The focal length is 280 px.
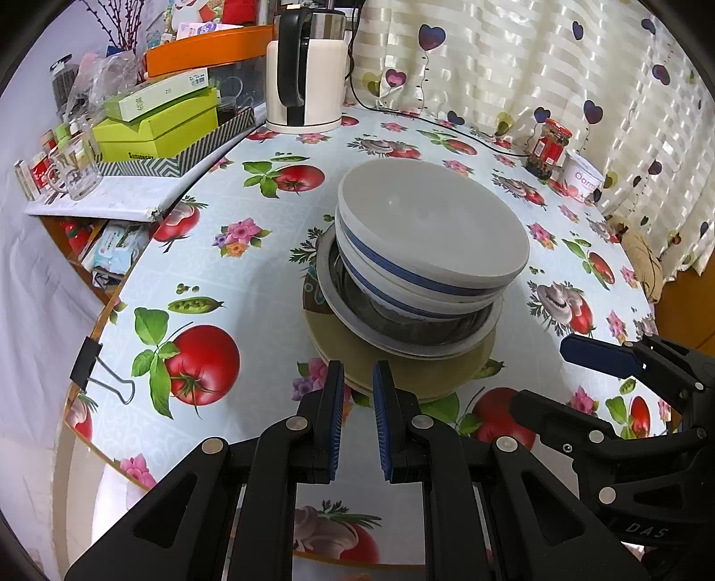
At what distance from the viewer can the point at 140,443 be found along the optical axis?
0.456 feet

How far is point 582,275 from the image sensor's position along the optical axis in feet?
0.954

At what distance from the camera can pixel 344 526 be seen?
133 mm

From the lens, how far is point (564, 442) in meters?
0.075

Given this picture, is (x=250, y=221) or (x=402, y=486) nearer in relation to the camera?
(x=402, y=486)

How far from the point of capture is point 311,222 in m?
0.276

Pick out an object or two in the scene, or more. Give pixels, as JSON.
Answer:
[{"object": "heart-patterned curtain", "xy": [513, 58]}]

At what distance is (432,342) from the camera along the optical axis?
0.152m

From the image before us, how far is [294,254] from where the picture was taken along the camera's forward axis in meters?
0.250

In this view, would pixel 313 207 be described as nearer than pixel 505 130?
Yes

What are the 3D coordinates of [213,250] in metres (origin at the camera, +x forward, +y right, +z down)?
(0.243, -0.140, -0.049)

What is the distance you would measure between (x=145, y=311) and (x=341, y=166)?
29.9 centimetres

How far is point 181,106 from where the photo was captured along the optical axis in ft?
0.905

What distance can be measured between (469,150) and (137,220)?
589 millimetres

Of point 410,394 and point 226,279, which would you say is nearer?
point 410,394

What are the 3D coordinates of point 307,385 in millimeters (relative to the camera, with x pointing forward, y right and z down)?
(186, -34, 60)

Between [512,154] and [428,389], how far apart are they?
571mm

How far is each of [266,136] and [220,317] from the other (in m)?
0.352
